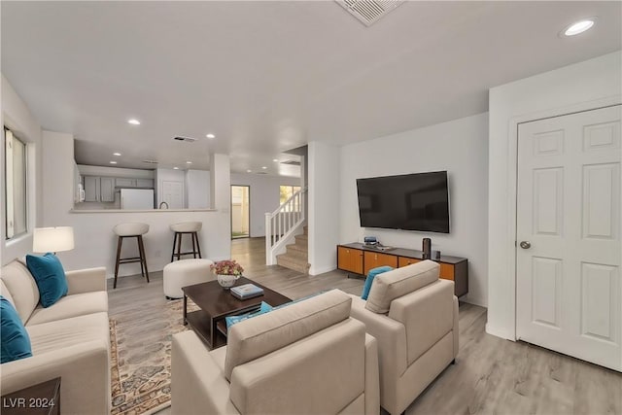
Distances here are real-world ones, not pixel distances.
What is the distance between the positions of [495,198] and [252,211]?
8.02m

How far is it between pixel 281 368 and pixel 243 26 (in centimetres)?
190

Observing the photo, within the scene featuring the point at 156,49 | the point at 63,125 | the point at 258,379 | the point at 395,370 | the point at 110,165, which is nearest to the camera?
the point at 258,379

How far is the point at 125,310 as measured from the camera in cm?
323

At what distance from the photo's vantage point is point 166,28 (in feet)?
5.61

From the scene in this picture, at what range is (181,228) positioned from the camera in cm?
488

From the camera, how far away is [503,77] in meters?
2.42

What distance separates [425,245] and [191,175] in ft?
23.0

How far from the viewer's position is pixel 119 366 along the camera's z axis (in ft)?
6.93

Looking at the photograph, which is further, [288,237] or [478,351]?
[288,237]

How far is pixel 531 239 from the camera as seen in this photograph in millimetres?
2457

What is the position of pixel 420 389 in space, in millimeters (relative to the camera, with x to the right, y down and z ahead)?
(692, 1150, 1711)

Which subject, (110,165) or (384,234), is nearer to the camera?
(384,234)

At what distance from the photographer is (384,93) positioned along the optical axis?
2.76 m

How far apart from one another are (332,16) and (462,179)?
2860 mm

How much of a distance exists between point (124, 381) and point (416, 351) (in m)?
2.05

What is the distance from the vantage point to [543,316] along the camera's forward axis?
2387 mm

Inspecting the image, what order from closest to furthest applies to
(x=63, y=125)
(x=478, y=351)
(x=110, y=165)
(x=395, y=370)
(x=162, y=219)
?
(x=395, y=370) < (x=478, y=351) < (x=63, y=125) < (x=162, y=219) < (x=110, y=165)

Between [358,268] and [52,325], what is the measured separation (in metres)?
3.60

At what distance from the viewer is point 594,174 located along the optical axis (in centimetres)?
214

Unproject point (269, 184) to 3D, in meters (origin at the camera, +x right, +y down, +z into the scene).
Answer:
(-1.54, -0.87, 10.09)

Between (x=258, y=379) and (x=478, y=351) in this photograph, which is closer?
(x=258, y=379)

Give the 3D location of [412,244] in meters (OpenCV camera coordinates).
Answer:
(1.59, 0.58, 4.23)
